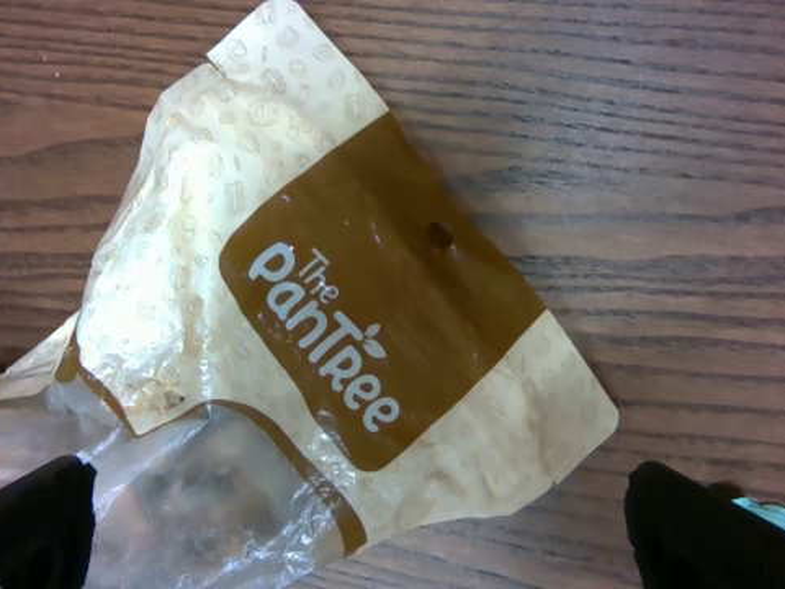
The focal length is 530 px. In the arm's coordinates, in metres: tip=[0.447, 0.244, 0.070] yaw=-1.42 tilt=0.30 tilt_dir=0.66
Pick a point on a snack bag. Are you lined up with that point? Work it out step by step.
Snack bag: pixel (314, 383)
Spot straight below the gripper: (398, 401)
Error right in the picture: about -0.020 m
Error up in the picture: about 0.005 m
Picture right, in the arm's axes = (cos(yaw), sin(yaw)) = (cos(-1.42), sin(-1.42)) = (0.150, -0.989)
Picture up, in the arm's axes = (-sin(yaw), cos(yaw)) = (0.989, 0.150)
Move = error right * picture right + error up * picture up = -0.020 * (0.150, -0.989) + 0.005 * (0.989, 0.150) = (0.002, 0.021) m
Target = tip + move = (0.447, 0.244) + (0.002, 0.021) = (0.449, 0.265) m
Length of the move = sqrt(0.002^2 + 0.021^2) = 0.021 m
Lined up (within 0.02 m)? 0.021 >= 0.02, so no
